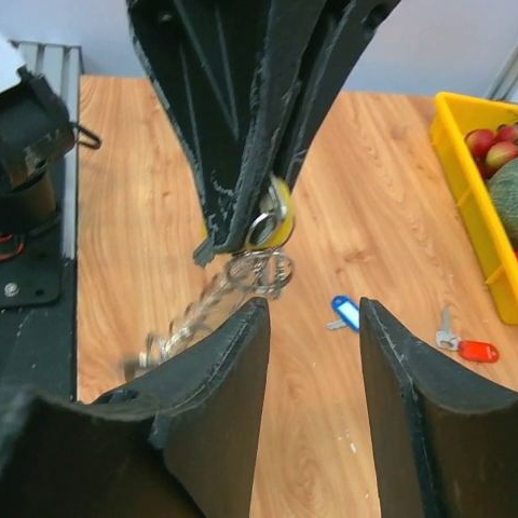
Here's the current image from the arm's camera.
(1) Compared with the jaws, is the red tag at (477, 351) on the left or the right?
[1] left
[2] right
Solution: 2
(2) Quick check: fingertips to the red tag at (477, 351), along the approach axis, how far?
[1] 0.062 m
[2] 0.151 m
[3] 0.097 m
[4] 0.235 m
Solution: 2
